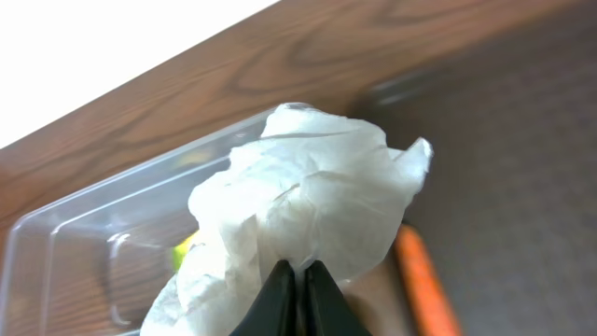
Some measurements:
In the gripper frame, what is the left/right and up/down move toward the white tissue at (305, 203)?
0.2 centimeters right / 2.2 centimeters up

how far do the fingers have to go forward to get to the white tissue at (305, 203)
around 0.7 centimeters

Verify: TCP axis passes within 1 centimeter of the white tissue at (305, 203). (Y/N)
N

